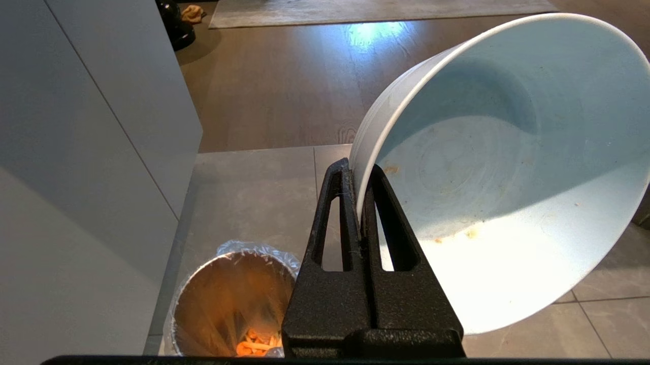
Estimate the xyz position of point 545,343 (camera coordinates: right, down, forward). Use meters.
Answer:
(0.492, 0.345, 0.725)

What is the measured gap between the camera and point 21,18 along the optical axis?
406 mm

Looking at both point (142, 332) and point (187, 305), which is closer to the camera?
point (187, 305)

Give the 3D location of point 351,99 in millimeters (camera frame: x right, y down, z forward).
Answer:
(115, -354, 1337)

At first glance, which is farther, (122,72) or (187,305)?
(122,72)

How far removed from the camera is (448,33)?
1.72m

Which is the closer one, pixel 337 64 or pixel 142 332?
pixel 142 332

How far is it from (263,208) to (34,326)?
2.017 ft

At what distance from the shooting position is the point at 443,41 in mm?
1663

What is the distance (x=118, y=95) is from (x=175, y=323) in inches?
16.22

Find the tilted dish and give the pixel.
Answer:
(502,172)

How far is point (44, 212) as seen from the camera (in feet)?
1.39

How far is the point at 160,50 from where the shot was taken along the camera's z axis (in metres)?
0.77

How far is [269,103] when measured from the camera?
1.32 meters

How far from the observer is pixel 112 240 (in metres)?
0.56

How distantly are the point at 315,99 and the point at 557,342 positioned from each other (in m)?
1.08

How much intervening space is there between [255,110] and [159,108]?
0.56 meters

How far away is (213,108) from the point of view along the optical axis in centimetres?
130.1

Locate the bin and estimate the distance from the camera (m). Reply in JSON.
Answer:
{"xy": [228, 304], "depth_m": 0.602}
